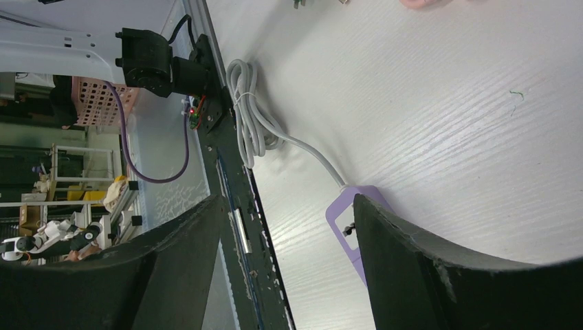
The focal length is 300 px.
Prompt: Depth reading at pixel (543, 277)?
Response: Its depth is about 0.041 m.

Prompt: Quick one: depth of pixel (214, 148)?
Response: Roughly 0.523 m.

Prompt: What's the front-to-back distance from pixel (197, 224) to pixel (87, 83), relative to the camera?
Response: by 0.685 m

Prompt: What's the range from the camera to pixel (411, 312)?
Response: Somewhere near 0.078 m.

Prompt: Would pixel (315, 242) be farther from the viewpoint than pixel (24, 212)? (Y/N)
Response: N

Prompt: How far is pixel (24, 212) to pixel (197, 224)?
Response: About 4.550 m.

